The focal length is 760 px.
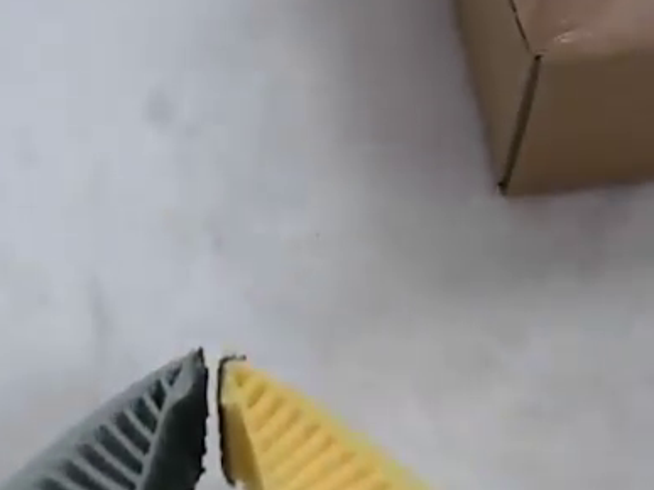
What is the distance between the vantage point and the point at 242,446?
4.43 inches

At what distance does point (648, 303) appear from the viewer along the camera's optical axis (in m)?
0.187

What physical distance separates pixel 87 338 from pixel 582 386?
11.8cm

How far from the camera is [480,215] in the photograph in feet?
0.654

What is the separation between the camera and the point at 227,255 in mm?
198

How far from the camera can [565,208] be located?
19.9 centimetres

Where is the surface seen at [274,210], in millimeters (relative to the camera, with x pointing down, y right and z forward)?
(-9, -14, 203)

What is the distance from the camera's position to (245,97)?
22.1 cm

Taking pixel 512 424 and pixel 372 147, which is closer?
pixel 512 424

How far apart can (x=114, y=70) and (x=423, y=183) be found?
0.101 m

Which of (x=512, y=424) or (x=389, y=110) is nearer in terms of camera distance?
(x=512, y=424)

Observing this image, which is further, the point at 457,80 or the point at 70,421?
the point at 457,80

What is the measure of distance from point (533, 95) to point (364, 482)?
0.314ft

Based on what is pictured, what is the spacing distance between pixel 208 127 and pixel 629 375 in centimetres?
12.5

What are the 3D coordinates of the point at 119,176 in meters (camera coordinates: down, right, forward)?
(-0.019, -0.059, 0.211)

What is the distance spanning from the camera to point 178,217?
0.204m

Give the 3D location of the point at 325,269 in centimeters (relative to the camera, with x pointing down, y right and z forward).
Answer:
(0.6, 0.0, 19.5)

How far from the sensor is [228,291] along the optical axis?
0.193 m

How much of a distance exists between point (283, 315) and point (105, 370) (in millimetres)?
46

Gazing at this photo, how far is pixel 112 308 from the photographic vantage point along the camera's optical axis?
0.192m
